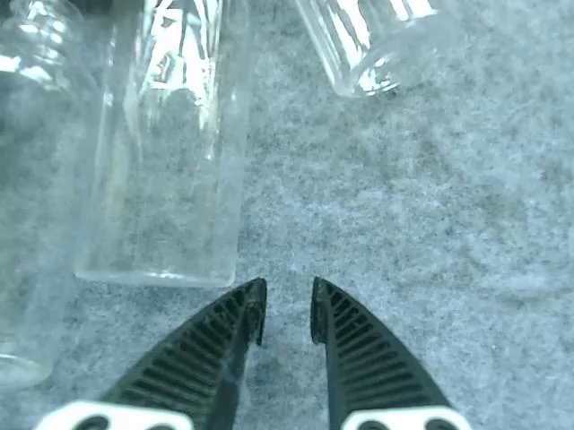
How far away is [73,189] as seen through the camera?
0.135 meters

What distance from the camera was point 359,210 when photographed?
0.139 meters

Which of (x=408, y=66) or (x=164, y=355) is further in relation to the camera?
(x=408, y=66)

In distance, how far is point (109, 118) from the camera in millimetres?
138

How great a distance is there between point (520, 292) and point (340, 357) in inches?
3.16

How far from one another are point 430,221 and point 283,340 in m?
0.064

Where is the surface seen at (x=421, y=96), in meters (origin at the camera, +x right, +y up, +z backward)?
(0.045, 0.043, -0.145)

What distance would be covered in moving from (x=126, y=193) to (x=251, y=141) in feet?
0.149

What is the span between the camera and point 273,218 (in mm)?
137

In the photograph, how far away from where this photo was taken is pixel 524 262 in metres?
0.140

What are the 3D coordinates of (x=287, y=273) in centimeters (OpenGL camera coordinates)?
(-0.3, -2.0, -13.6)

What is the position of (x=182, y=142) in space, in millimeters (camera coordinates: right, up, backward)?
(-39, 25, -138)

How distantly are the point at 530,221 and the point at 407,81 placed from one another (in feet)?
0.214

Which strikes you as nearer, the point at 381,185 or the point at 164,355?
the point at 164,355

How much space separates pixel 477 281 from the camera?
13.8 centimetres

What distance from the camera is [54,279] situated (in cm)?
13.1

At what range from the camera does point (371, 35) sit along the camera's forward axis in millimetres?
146

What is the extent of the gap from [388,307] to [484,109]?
0.078m

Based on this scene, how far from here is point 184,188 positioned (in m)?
0.137

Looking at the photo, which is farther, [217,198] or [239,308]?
[217,198]

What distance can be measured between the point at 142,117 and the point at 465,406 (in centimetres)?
14.5
